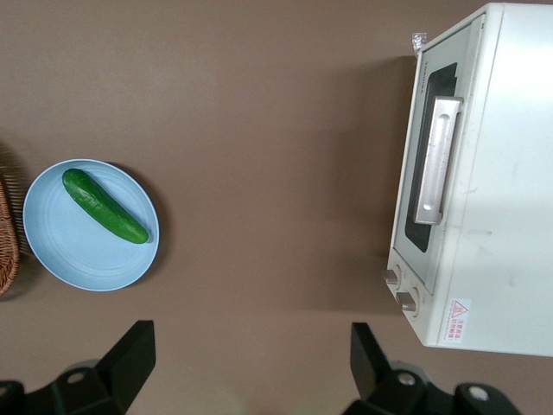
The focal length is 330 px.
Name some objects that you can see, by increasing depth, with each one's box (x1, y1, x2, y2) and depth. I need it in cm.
white toaster oven: [385, 3, 553, 356], 35.2 cm
green cucumber: [62, 169, 149, 244], 51.0 cm
brown wicker basket: [0, 180, 20, 296], 55.6 cm
light blue plate: [23, 159, 159, 291], 56.6 cm

